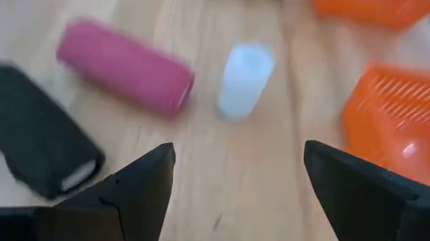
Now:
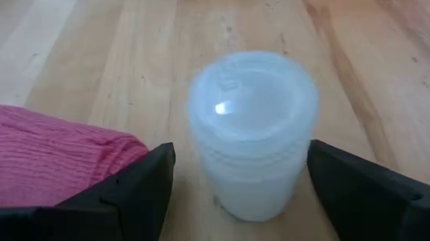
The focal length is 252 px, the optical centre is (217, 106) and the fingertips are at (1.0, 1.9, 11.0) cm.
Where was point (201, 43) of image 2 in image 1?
[216, 32]
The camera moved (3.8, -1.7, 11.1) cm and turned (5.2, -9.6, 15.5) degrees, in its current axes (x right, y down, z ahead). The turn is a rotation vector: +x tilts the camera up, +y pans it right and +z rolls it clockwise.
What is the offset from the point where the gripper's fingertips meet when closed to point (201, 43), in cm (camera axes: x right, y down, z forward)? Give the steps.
Match in image 1: (216, 32)
Lens distortion: small
With the camera's turn undone = (216, 32) rotated by (-5.2, 9.6, -15.5) degrees = (241, 53)
Disparity in x = 241 - 201 = 40 px
Pixels from centre = 241 - 217 = 24 px
Depth = (focal length × move right - pixels from centre × move ahead) / disparity = (252 × 3.8 - 24 × 11.1) / 40 = (957.6 - 266.4) / 40 = 691.2 / 40 = 17.3 cm
Right of the camera = (x - centre x) × depth / focal length = (201 - 217) × 17.3 / 252 = -1.1 cm
Down from the camera = (y - centre y) × depth / focal length = (43 - 106) × 17.3 / 252 = -4.3 cm
From the fingertips = (right, down, depth) - fingertips = (-1.1, -4.3, 17.3) - (1.0, 1.9, 11.0) = (-2.1, -6.2, 6.3) cm
Between the fingers? no
